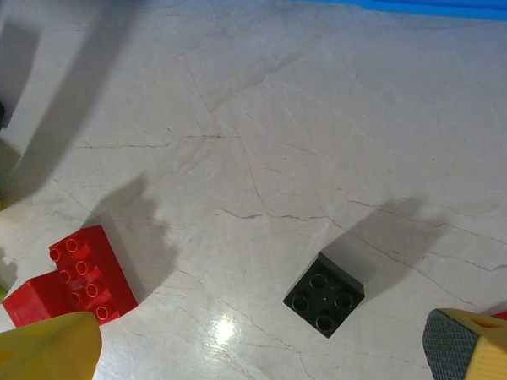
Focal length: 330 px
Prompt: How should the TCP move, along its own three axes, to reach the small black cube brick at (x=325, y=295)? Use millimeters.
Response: 35 mm right, 50 mm down and 70 mm forward.

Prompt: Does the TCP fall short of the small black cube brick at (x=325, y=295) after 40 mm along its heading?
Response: Yes.

